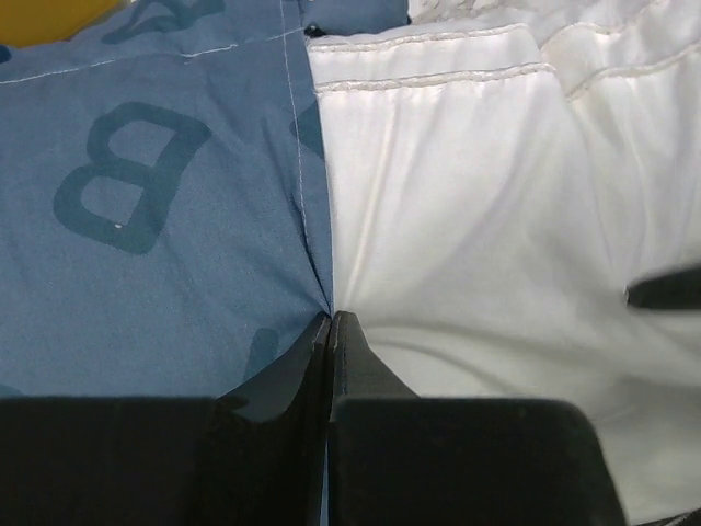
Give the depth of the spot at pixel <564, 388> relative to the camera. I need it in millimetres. 151 millimetres.
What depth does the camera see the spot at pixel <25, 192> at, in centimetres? 15.2 centimetres.
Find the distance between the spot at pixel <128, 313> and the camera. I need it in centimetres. 13.8 centimetres.
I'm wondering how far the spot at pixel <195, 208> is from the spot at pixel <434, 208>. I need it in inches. 3.1 inches.
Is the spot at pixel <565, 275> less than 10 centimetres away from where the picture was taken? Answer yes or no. No.
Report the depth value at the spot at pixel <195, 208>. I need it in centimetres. 14.4 centimetres.
